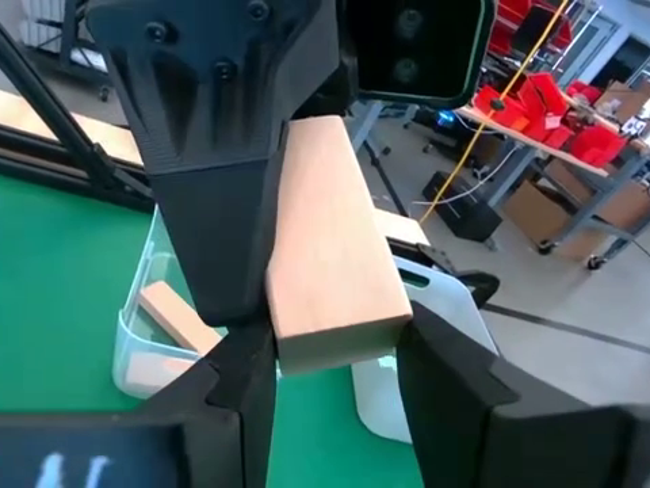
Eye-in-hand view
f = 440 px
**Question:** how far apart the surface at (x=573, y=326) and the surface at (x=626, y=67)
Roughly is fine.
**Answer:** Roughly 3.1 m.

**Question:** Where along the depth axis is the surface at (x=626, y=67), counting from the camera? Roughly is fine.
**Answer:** Roughly 4.4 m.

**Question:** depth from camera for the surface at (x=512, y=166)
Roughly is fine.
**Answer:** Roughly 3.0 m.

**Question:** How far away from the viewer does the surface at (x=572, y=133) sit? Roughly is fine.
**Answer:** Roughly 2.5 m.

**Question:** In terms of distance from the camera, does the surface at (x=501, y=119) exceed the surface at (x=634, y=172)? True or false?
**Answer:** False.

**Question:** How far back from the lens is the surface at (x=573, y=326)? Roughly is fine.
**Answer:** Roughly 2.7 m.

